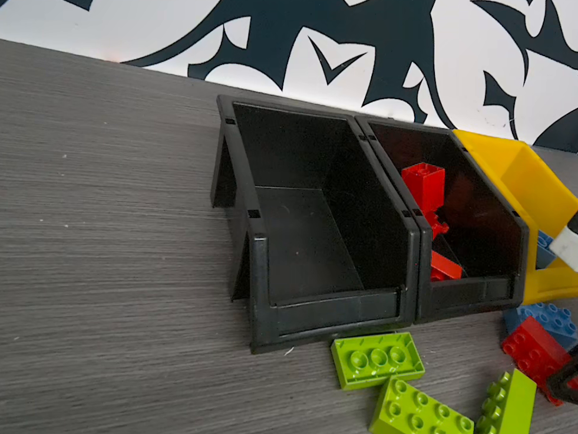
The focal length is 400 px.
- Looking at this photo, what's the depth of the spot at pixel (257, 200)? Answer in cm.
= 25.3
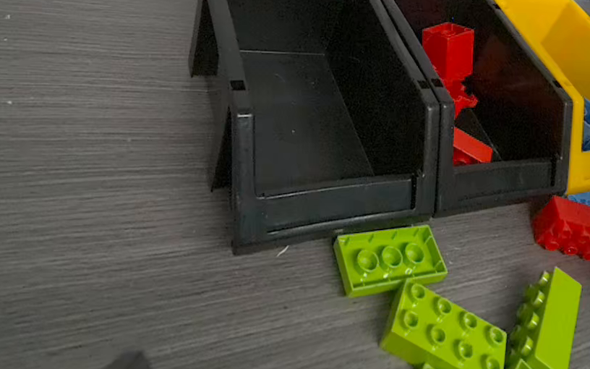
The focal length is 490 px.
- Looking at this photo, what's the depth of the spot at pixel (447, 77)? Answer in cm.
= 38.6
